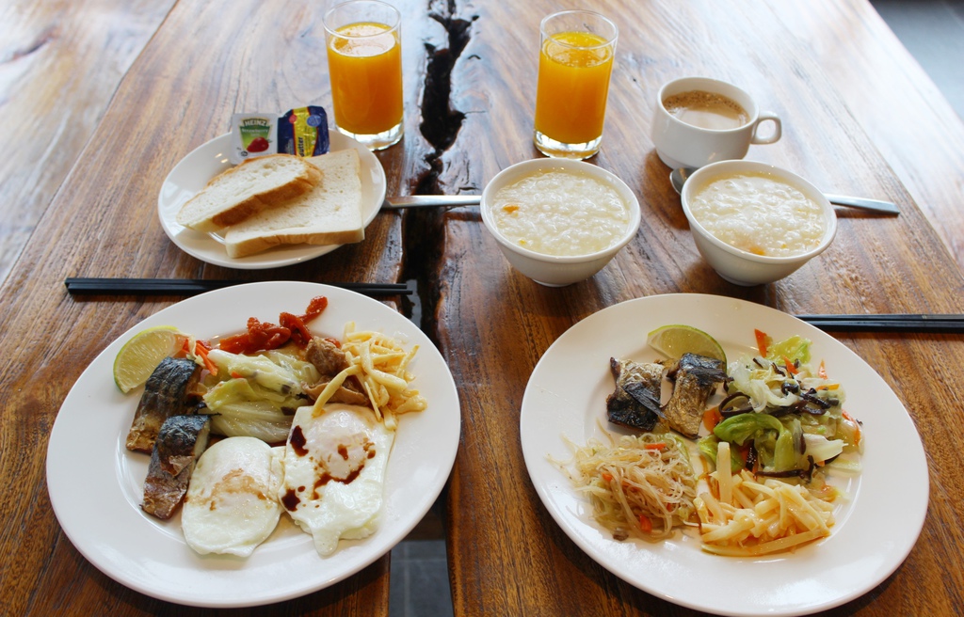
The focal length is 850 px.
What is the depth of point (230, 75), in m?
0.832
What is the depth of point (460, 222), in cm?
68.8
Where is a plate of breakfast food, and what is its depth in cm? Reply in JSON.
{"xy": [254, 444], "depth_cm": 49.3}
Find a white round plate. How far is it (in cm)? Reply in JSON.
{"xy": [290, 550], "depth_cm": 45.0}
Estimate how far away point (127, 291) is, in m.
0.611
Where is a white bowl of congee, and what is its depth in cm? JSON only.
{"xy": [558, 218], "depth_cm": 60.9}
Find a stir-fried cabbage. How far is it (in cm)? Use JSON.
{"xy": [784, 413], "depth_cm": 50.8}
